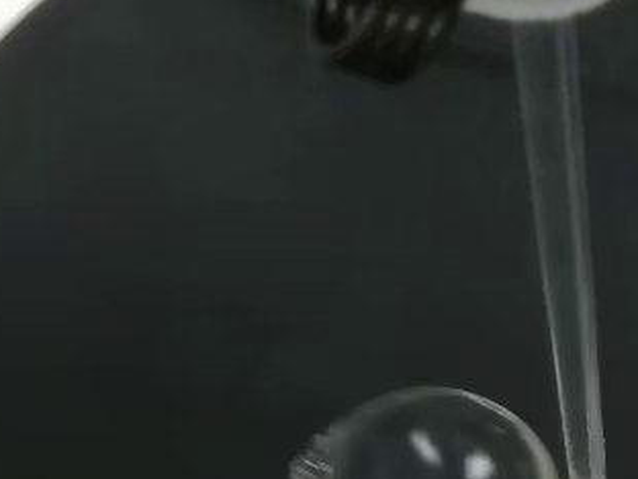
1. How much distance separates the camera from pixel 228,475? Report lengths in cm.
Seen from the camera, pixel 228,475 lies at a depth of 47.4 centimetres.
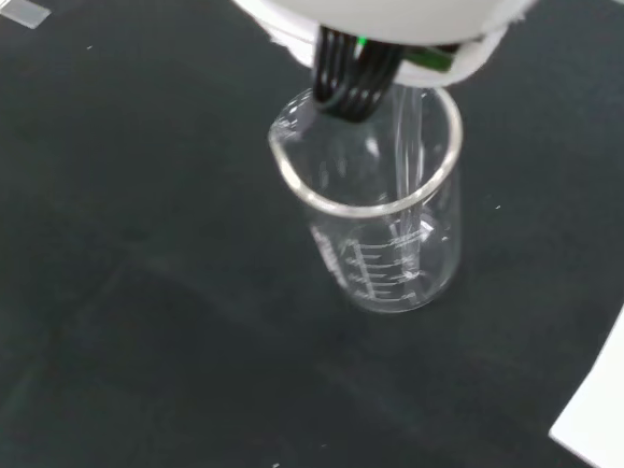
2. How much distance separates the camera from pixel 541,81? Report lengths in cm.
Seen from the camera, pixel 541,81 lies at a depth of 36.4 centimetres.
